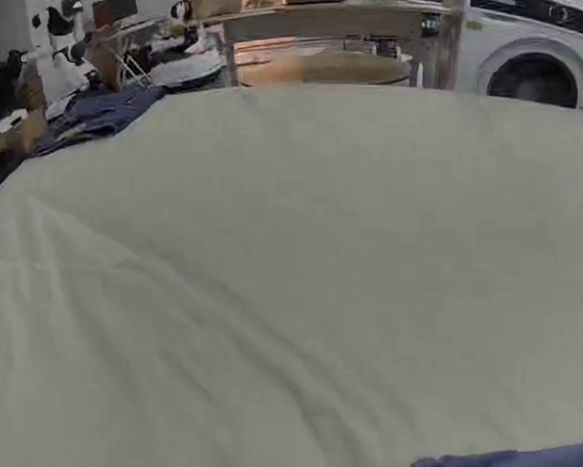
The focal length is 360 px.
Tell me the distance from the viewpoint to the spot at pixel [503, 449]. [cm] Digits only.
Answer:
15
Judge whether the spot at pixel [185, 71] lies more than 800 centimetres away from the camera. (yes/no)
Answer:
no
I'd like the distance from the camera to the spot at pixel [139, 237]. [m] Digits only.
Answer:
0.36
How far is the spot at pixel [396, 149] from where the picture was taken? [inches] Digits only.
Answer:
18
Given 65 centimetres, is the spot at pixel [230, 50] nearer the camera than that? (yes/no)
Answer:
no
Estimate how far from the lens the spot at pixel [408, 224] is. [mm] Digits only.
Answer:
319
